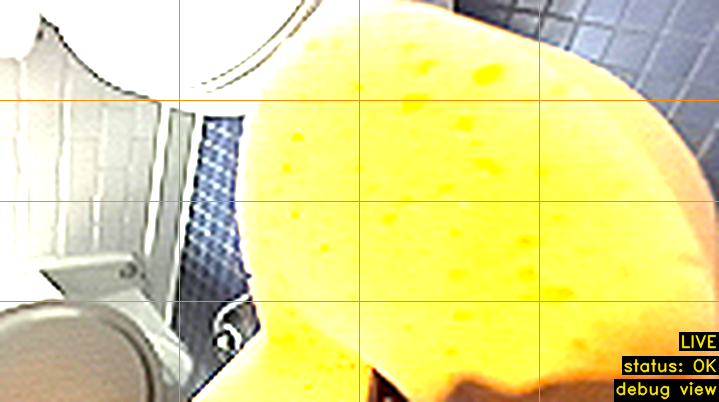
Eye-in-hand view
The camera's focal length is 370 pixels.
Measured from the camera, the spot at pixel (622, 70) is 21 inches away.
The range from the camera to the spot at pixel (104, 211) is 39 inches.
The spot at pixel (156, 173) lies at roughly 42 inches from the camera.
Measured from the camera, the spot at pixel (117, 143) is 38 inches away.
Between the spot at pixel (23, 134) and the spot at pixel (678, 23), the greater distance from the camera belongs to the spot at pixel (23, 134).
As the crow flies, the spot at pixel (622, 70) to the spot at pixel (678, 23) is 3 inches.
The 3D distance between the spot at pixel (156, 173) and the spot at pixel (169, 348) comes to 19 inches.
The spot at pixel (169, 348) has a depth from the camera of 38 inches.
